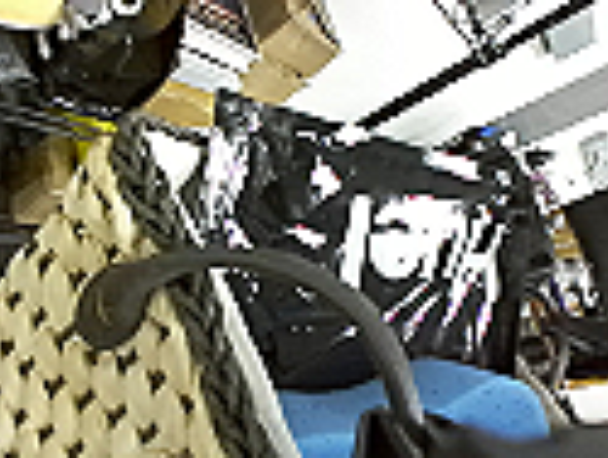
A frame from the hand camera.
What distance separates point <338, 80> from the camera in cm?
around 189 centimeters
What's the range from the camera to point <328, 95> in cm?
around 198 centimeters
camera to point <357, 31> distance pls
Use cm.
around 166 centimeters
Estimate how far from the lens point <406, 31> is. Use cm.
around 171 centimeters
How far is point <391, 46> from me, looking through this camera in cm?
around 177 centimeters
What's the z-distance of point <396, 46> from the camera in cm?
around 177 centimeters
